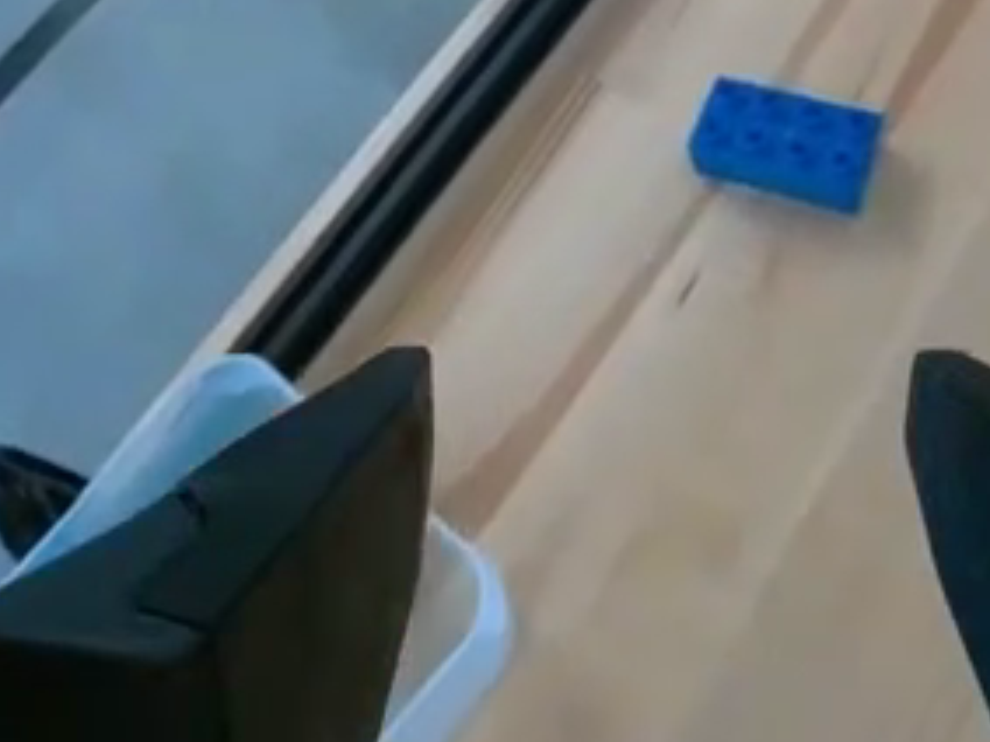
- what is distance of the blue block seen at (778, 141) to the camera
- ~40.6 cm.
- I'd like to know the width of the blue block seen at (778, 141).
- ~3.5 cm.
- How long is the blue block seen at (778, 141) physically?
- ~6.4 cm.
